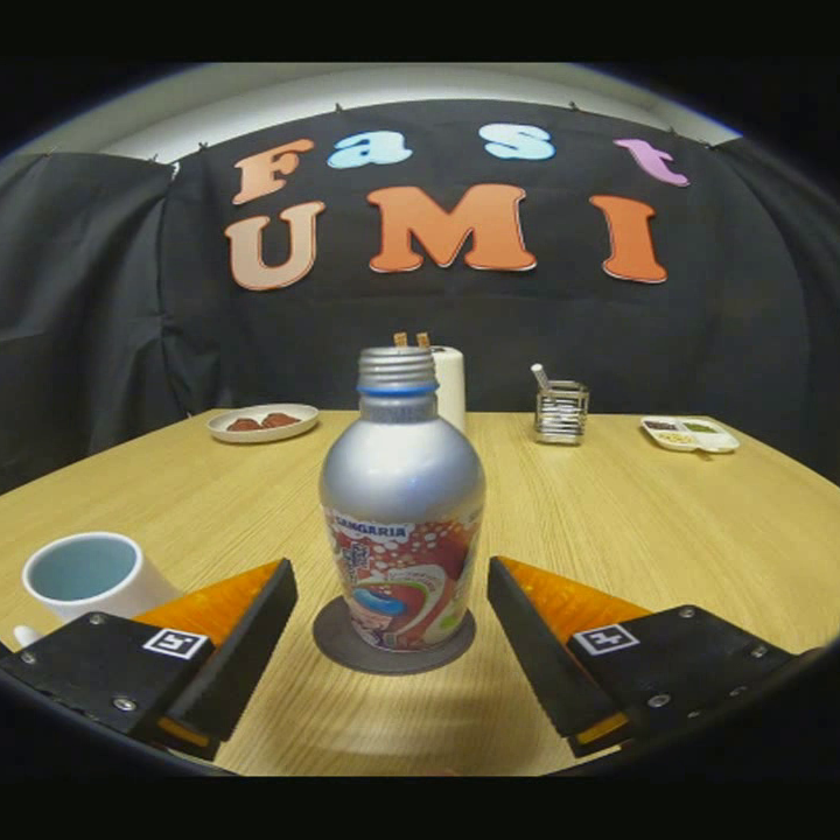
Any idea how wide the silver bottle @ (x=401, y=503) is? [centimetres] 6.8 centimetres
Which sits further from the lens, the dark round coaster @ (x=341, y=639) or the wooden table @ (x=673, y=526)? the wooden table
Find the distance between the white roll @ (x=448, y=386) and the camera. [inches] 21.6 inches
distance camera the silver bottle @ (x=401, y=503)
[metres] 0.142 metres
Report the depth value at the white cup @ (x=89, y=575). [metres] 0.176 metres
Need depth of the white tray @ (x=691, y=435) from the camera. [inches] 19.1 inches
